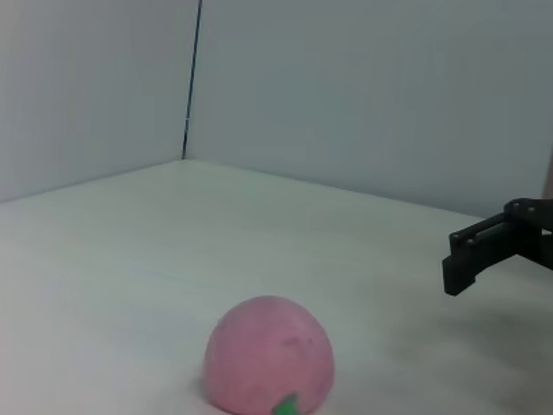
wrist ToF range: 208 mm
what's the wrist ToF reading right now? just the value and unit 208 mm
How far is the peach @ [268, 357] from the spot at pixel [275, 301]? 3.3 cm
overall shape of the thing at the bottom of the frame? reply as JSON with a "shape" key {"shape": "round"}
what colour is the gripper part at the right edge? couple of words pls black
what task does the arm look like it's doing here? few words probably reaching to pick something up
Please report the distance between the lens and the spot at pixel [275, 301]. 39.6 cm
From the camera's point of view, which is nearer: the peach @ [268, 357] or the spot at pixel [329, 191]? The peach @ [268, 357]
